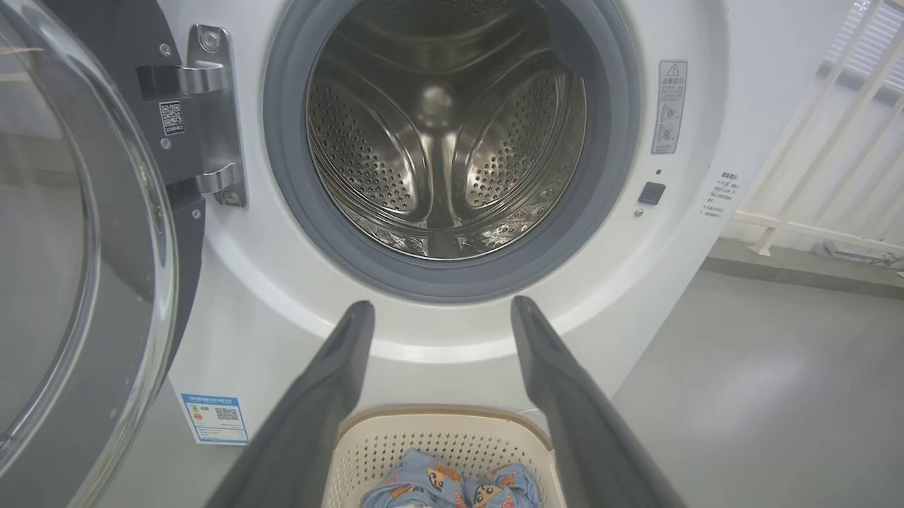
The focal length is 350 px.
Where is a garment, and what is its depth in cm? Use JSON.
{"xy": [425, 484], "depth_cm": 43.7}
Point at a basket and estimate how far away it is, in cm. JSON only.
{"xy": [478, 439], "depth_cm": 49.9}
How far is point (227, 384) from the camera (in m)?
0.412
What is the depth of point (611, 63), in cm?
28.3
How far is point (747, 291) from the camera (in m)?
1.336
